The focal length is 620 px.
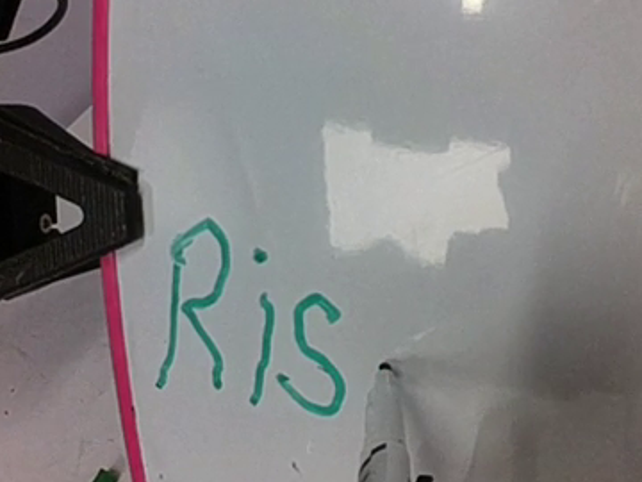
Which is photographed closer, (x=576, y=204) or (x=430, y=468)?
(x=576, y=204)

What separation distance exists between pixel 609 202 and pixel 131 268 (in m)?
0.12

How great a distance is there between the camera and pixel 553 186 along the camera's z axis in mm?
120

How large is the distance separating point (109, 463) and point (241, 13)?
32.0cm

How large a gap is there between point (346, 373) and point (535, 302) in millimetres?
48

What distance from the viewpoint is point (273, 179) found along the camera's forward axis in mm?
142

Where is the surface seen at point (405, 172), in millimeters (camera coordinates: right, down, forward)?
(18, -15, 130)

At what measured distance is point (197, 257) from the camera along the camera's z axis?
15.5cm

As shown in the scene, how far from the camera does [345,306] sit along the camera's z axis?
0.14 meters

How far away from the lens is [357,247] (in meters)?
0.14

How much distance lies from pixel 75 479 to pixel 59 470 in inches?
0.67

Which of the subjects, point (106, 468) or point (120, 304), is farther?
point (106, 468)

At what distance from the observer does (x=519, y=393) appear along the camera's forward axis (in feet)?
0.44

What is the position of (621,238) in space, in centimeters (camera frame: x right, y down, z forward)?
(6.2, 0.0, 11.8)

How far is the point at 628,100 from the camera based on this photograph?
0.363 feet

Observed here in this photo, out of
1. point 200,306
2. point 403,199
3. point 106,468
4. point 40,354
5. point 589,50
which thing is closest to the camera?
point 589,50

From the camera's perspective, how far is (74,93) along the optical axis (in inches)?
28.26
